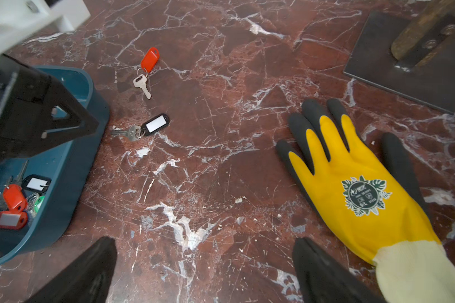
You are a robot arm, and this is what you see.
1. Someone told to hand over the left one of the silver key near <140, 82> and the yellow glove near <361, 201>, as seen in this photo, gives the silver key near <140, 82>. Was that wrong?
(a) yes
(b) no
b
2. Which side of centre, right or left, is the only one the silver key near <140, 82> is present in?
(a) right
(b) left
b
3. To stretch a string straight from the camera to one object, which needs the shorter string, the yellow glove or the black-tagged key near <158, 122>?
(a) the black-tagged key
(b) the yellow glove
b
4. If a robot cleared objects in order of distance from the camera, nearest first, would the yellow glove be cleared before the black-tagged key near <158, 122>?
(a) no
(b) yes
b
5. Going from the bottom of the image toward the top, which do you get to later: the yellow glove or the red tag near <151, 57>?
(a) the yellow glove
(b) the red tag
b
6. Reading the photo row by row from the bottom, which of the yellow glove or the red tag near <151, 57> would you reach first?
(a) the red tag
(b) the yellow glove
b
